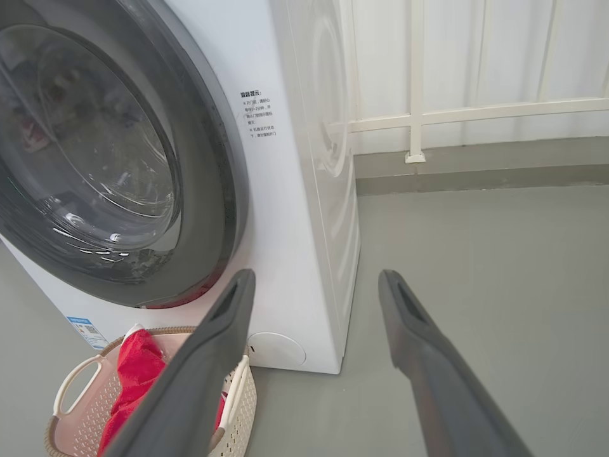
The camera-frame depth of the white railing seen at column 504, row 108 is 92.2 centimeters.
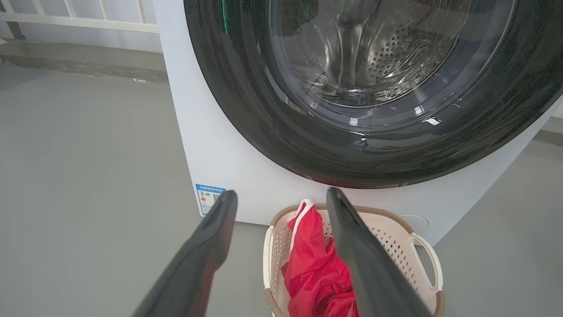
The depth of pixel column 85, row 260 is 45.4 centimeters.
